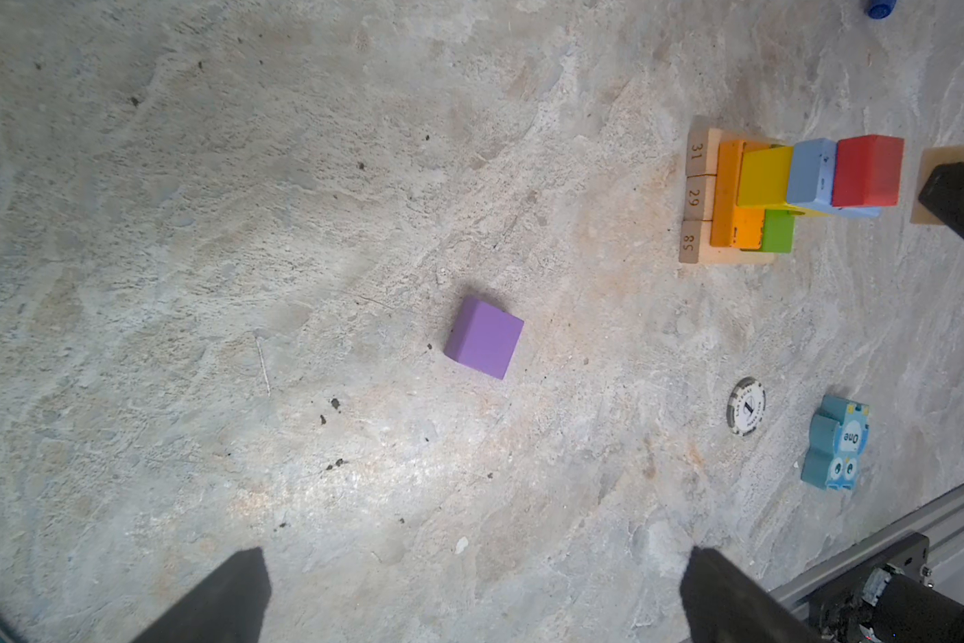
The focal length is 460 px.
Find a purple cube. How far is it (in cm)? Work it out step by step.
Position in the image: (487, 329)
Endpoints: (453, 324), (514, 348)
Size in pixels = sqrt((514 - 453)**2 + (348 - 324)**2) = 66 px
True size ~ 3.2 cm
Depth = focal length * true size / size in pixels = 460 * 3.2 / 66 = 22.3 cm
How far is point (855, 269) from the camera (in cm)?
38.6
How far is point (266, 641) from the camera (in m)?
0.209
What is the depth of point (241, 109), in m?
0.178
